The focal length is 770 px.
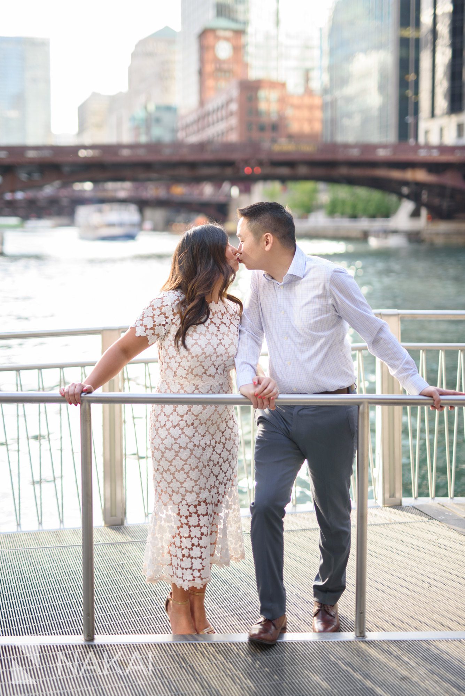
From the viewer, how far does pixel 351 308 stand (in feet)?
9.48

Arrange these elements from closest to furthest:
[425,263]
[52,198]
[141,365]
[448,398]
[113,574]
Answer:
[448,398]
[113,574]
[141,365]
[425,263]
[52,198]

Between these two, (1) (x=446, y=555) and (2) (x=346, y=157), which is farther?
(2) (x=346, y=157)

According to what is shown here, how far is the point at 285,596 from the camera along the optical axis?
9.37 ft

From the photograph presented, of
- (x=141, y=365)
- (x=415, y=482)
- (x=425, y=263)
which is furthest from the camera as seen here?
(x=425, y=263)

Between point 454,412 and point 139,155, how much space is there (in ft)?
115

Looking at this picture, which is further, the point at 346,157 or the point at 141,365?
the point at 346,157

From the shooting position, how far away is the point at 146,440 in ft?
18.0

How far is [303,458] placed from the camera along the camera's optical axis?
2.95 meters

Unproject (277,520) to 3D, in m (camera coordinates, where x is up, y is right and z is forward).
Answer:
(-0.63, 0.16, 2.79)

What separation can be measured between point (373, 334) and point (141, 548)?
2.00 meters

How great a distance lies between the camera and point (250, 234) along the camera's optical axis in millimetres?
2918

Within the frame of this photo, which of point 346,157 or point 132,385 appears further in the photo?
point 346,157

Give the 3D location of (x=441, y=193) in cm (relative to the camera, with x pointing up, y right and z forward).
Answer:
(1031, 1393, 5112)

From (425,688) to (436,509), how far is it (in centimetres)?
223

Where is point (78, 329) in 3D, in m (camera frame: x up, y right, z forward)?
(0.11, -0.91, 4.53)

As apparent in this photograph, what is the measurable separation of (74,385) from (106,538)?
1.93 metres

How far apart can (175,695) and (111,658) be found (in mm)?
316

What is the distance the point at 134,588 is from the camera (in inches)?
143

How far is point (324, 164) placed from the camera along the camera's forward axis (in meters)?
45.5

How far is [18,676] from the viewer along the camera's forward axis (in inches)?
103

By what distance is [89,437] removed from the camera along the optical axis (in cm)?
274

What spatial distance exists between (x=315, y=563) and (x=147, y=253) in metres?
48.1
